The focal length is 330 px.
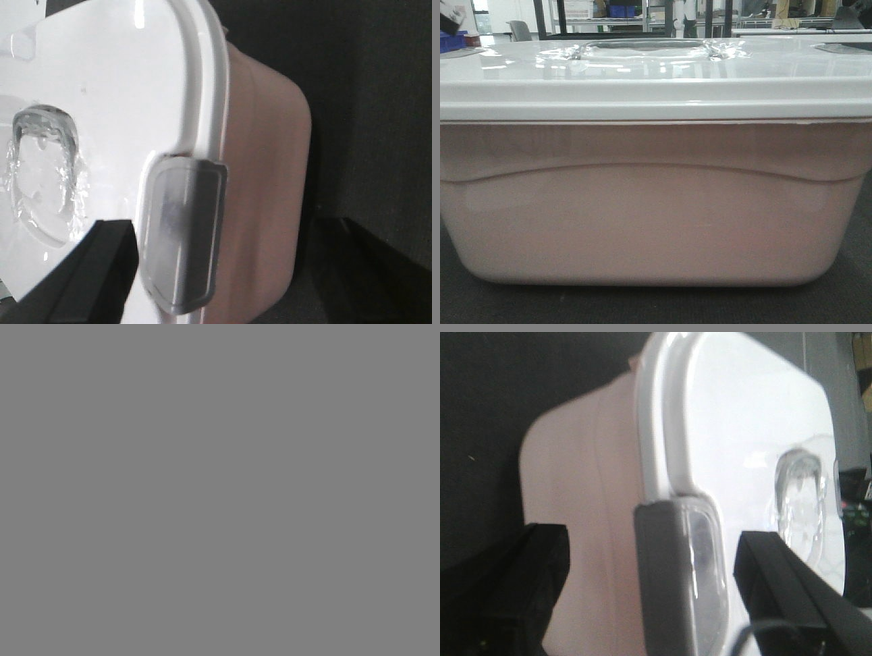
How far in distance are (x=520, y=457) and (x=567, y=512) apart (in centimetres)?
7.1

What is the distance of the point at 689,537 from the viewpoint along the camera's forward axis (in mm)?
127

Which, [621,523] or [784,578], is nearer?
[784,578]

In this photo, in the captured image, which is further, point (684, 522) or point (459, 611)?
point (684, 522)

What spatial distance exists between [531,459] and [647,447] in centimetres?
12.1

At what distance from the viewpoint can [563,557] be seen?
0.373 feet

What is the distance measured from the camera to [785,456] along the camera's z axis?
0.678ft

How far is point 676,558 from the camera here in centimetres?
12.6

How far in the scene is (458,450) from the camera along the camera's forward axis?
218 mm

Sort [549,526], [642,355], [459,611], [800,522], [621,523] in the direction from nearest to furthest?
[459,611] → [549,526] → [642,355] → [621,523] → [800,522]

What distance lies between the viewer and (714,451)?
151 mm

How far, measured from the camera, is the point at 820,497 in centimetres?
23.7

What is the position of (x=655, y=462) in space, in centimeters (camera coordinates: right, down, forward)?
(0.3, -0.6, 13.3)

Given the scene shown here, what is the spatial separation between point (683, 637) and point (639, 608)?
0.103 ft

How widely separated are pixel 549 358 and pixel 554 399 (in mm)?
33

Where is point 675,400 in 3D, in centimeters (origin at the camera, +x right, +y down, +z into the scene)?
(1.2, -3.2, 14.0)

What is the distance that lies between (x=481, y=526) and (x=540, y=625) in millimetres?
154

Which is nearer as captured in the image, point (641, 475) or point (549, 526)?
point (549, 526)

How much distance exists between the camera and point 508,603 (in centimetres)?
7.5

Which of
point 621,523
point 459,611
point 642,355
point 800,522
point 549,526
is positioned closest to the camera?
point 459,611

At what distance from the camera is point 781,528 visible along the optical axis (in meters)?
0.192

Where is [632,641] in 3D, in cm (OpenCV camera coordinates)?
(-0.7, 7.5, 15.5)
